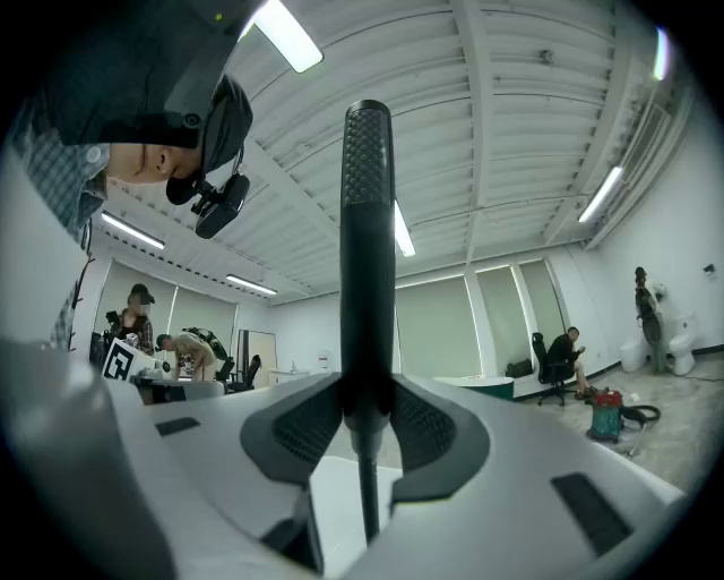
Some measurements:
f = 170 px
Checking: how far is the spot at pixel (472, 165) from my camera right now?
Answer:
1.78 metres
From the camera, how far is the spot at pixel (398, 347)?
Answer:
4.01 metres
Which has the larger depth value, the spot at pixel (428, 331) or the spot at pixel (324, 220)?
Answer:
the spot at pixel (428, 331)
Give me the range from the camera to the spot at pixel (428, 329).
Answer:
3.87 metres
